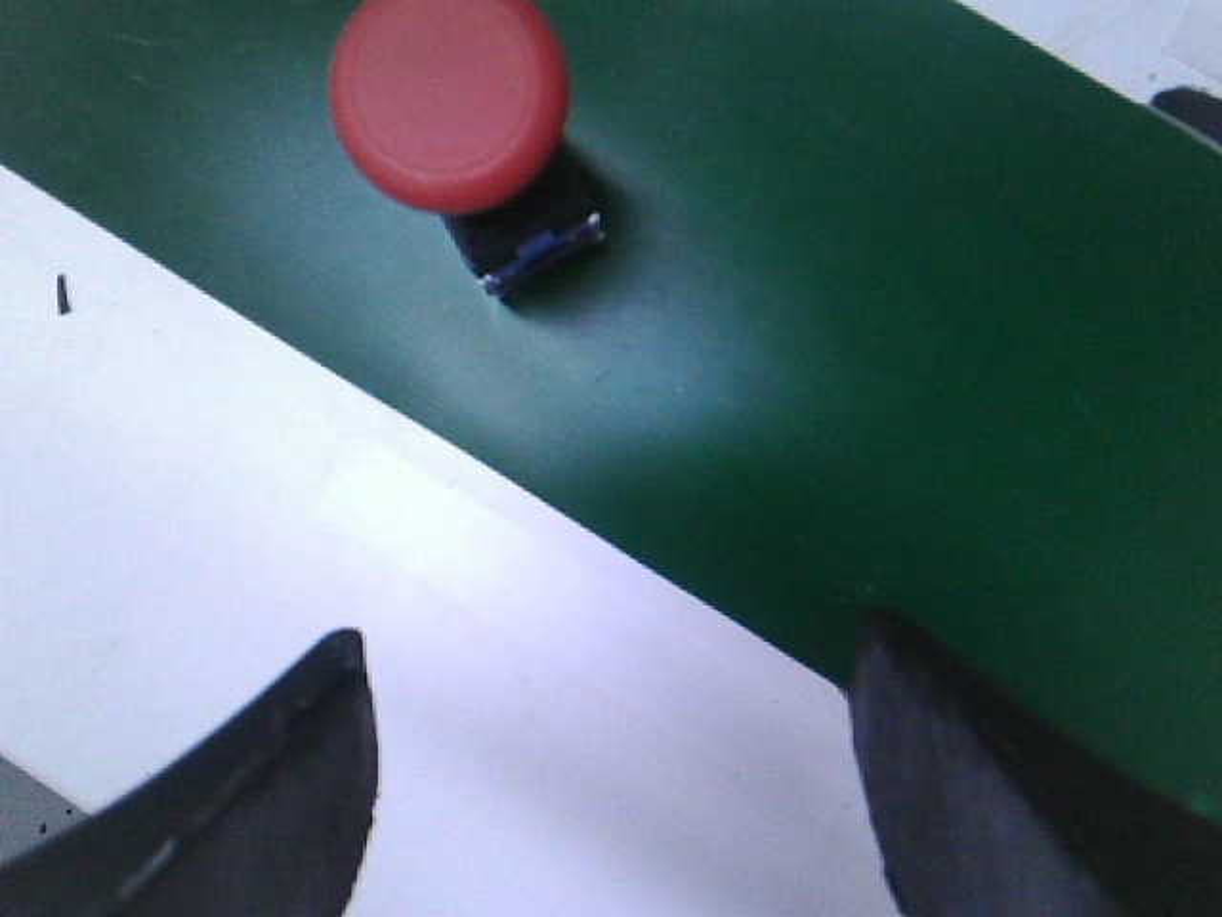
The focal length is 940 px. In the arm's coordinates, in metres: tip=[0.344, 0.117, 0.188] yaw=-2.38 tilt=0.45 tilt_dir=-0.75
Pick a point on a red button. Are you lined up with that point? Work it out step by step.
Red button: pixel (447, 86)
Spot straight below the gripper: (640, 590)
Error right in the picture ≈ -0.022 m
Error up in the picture ≈ 0.077 m
Picture right, in the arm's axes = (cos(yaw), sin(yaw)) = (cos(-2.38), sin(-2.38)) = (-0.724, -0.690)
Picture up, in the arm's axes = (-sin(yaw), cos(yaw)) = (0.690, -0.724)
Move = error right * picture right + error up * picture up = -0.022 * (-0.724, -0.690) + 0.077 * (0.690, -0.724) = (0.069, -0.041) m
New position = tip + move = (0.344, 0.117) + (0.069, -0.041) = (0.413, 0.076) m
Distance to move = sqrt(0.069^2 + (-0.041)^2) = 0.080 m
Lined up (within 0.02 m)? 0.080 >= 0.02, so no
